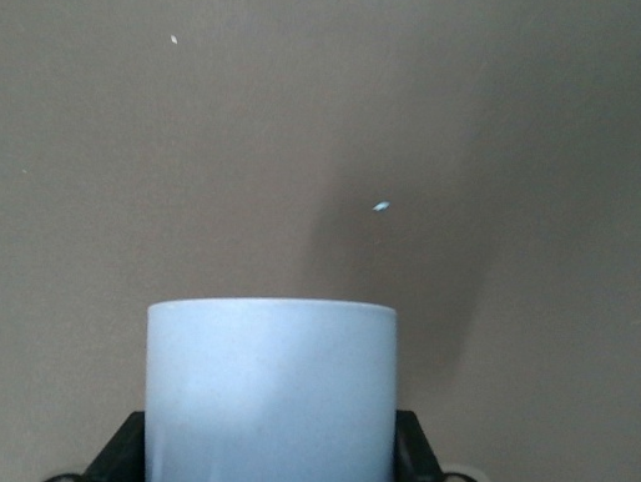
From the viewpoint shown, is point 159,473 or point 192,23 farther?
point 192,23

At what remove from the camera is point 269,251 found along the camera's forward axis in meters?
0.28

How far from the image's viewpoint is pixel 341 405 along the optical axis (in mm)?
117

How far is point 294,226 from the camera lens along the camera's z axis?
27.8 centimetres

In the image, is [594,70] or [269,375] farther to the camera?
[594,70]

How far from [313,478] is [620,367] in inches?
9.88

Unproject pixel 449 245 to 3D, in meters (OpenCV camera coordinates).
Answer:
(0.074, 0.003, 0.282)

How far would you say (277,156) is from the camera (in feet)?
0.91

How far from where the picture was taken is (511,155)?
284mm

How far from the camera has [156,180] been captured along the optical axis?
0.897ft

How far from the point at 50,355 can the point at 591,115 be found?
1.124 feet

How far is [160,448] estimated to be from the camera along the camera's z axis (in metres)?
0.12

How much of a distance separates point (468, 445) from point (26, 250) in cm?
28.3

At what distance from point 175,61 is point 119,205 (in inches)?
3.45

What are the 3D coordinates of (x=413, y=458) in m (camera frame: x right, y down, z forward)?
(0.024, 0.056, 0.123)

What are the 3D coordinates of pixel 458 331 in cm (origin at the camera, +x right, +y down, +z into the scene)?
(8.0, 5.3, 28.3)

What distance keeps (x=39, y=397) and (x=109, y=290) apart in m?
0.08

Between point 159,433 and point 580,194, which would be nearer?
point 159,433

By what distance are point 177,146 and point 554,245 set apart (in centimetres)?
22.4

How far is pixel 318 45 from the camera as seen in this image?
0.912 feet

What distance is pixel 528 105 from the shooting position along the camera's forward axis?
284 millimetres
